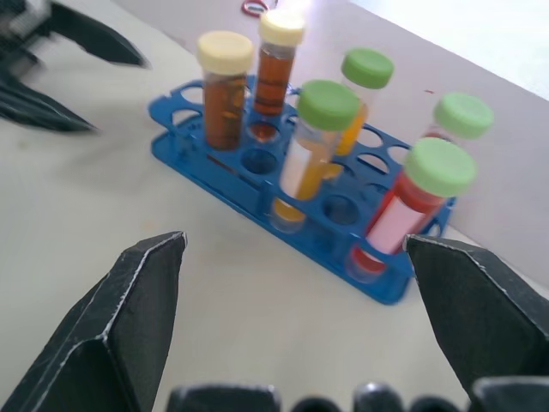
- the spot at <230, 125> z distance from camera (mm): 245
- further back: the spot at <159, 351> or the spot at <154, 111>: spot at <154, 111>
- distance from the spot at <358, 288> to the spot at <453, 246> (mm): 183
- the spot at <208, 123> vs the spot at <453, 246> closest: spot at <453, 246>
